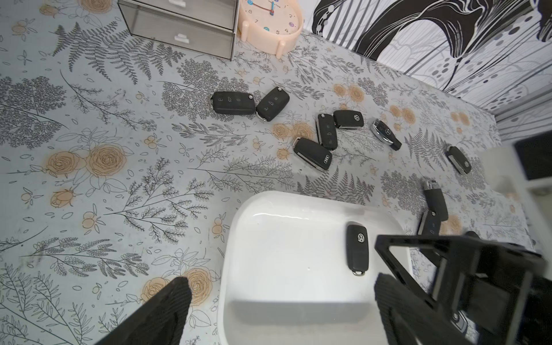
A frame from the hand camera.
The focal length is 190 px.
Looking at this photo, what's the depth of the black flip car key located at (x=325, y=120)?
about 0.353 m

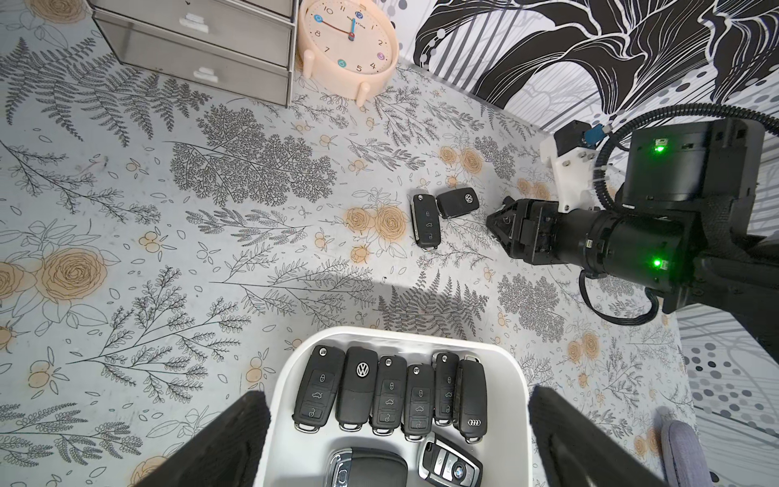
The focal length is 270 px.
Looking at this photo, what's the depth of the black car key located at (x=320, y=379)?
about 0.253 m

